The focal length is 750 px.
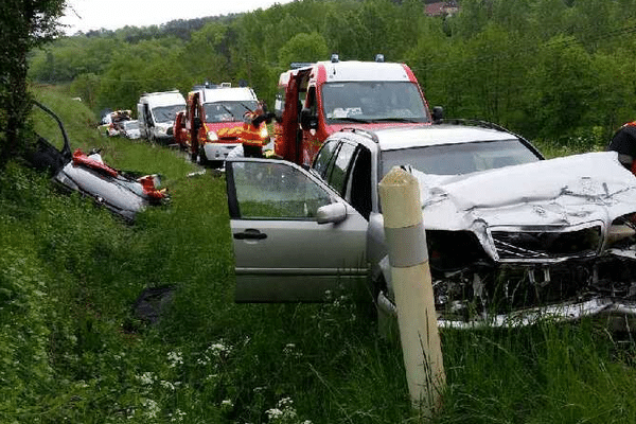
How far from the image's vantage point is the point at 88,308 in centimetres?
680

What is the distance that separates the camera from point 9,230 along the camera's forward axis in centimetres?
738

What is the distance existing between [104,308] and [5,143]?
10.8 feet

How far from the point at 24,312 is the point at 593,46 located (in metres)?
69.8

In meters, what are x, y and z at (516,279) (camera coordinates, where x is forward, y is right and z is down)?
(4.18, 1.11, 0.38)

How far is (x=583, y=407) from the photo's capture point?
3.18 meters

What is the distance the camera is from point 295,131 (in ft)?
44.7

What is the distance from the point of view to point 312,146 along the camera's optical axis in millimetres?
11586

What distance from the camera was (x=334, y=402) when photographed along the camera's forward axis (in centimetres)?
383

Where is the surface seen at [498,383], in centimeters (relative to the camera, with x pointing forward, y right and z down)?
(358, 87, 82)

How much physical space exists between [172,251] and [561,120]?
47779 mm

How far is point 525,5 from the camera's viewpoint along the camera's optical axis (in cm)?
7656

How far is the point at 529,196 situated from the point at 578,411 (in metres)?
1.64

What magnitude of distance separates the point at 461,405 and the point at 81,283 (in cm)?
514

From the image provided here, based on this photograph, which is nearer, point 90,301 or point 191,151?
point 90,301

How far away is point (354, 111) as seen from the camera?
1124 cm

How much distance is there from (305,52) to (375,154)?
69975 mm

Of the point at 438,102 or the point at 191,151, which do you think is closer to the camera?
the point at 191,151

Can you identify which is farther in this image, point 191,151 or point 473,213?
point 191,151

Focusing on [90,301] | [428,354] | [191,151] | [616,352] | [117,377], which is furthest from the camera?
[191,151]

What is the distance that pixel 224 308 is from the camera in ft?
21.1

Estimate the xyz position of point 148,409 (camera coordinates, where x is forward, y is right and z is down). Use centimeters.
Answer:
(397, -90, 105)

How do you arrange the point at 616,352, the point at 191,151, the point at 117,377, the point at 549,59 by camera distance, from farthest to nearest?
the point at 549,59, the point at 191,151, the point at 117,377, the point at 616,352
